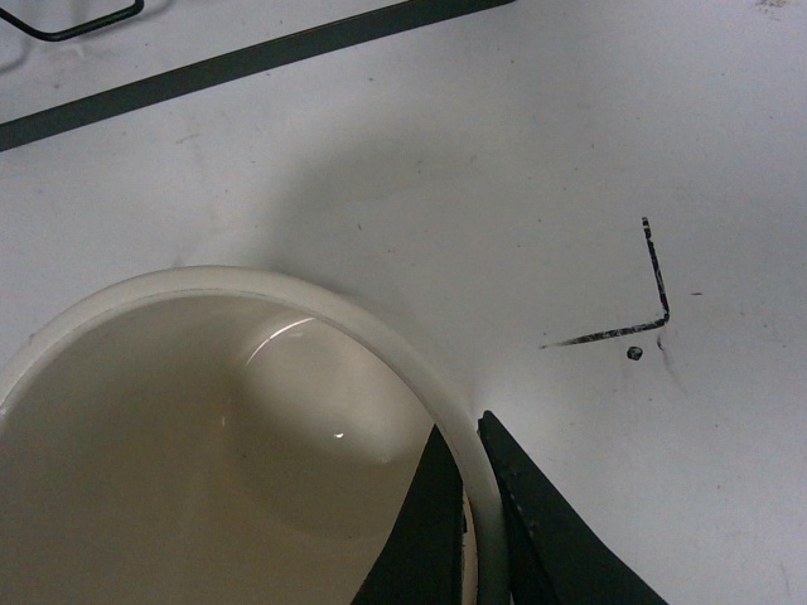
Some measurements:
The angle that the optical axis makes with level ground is 81°.
